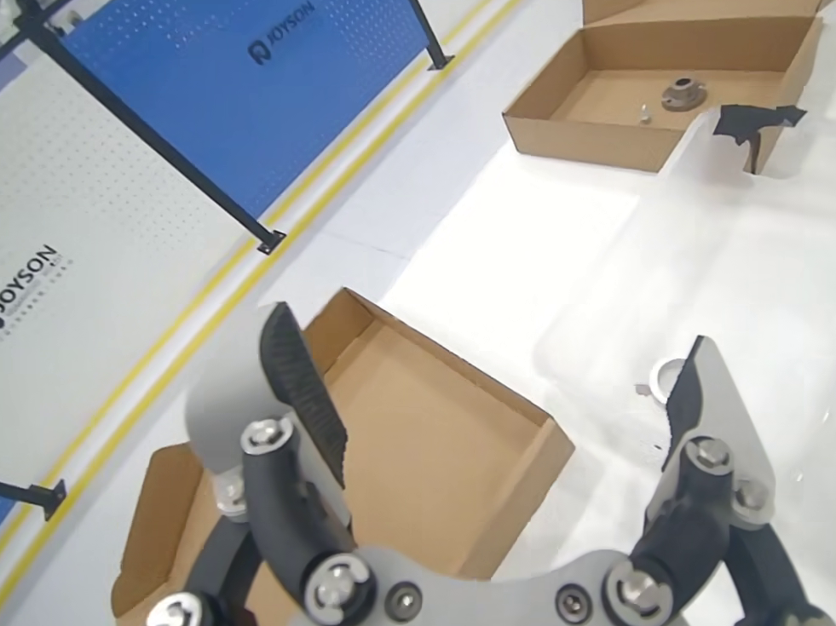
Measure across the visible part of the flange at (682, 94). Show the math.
True span: about 5.4 cm
Opposite edges: (661, 94), (706, 94)
Apparent span = 706 - 661 = 45 px
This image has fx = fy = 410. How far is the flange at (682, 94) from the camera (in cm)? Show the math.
Depth = focal length * true span / apparent span = 410 * 5.4 / 45 = 49.2 cm
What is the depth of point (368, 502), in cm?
40.0
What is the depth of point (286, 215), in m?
1.975
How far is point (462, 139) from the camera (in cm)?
179.5
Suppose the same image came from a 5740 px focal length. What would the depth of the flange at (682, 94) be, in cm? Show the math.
Depth = focal length * true span / apparent span = 5740 * 5.4 / 45 = 688.8 cm
